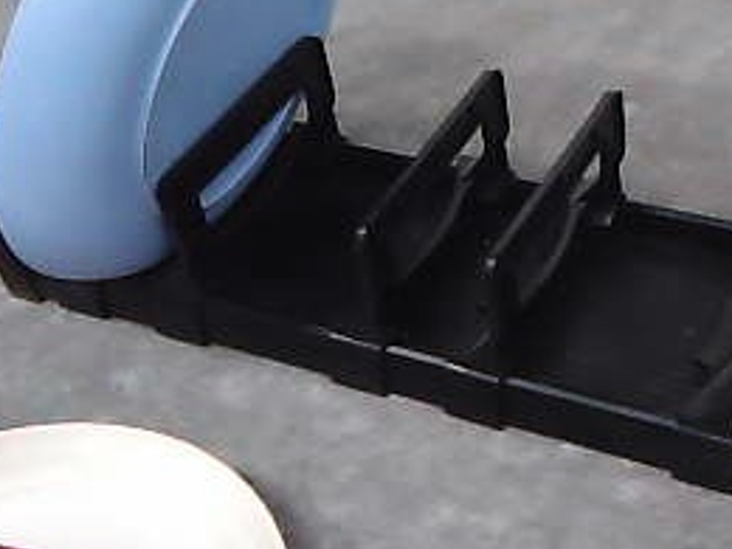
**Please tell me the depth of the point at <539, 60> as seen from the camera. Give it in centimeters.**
63.0 cm

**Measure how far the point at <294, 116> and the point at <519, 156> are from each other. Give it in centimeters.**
10.1 cm

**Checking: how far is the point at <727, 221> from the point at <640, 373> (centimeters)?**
8.0 cm

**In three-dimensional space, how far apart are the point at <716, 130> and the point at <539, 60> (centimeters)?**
10.8 cm

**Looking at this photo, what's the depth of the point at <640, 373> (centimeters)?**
45.6 cm

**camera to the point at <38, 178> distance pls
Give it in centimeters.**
44.3 cm

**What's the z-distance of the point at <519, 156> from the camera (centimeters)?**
57.8 cm

